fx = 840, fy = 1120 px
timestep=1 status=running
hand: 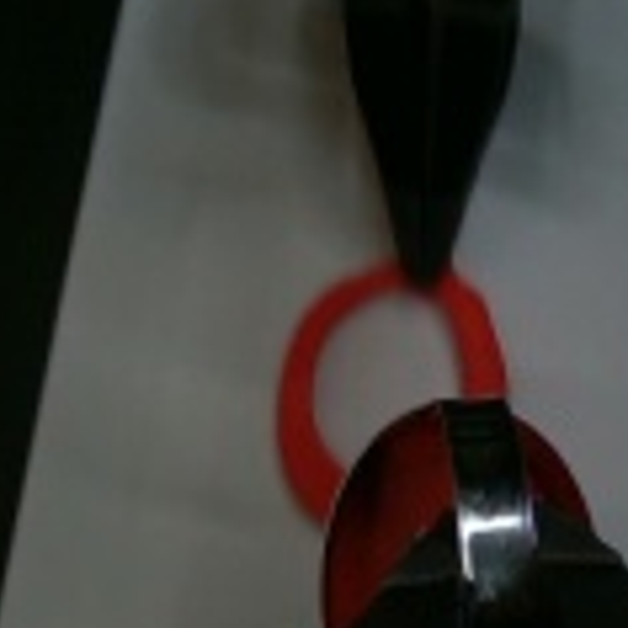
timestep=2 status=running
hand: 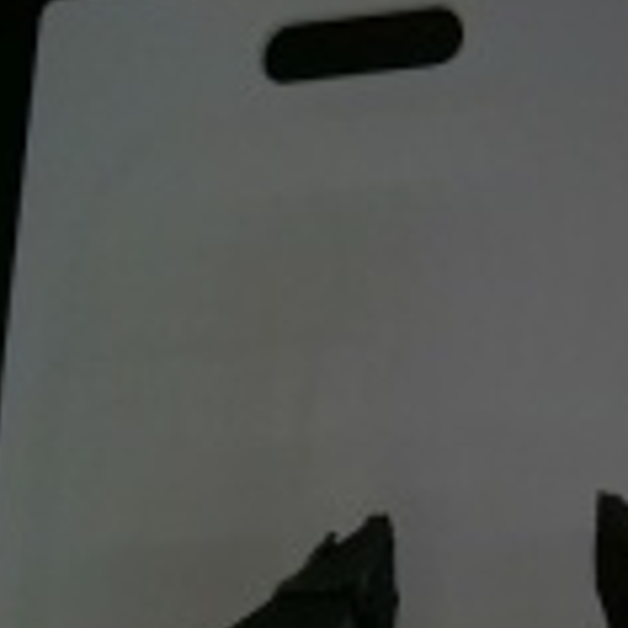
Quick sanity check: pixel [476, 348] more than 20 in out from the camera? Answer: Nope
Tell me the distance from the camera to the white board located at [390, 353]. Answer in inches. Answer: 11.2 in
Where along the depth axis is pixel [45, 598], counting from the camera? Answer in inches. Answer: 11.2 in
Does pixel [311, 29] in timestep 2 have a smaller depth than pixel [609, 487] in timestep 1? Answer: Nope
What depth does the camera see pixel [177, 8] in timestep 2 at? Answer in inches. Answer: 13.7 in
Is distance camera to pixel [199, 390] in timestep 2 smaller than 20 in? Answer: Yep
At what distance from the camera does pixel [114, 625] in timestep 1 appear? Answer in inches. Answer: 10.9 in
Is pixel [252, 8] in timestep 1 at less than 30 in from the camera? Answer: Yep
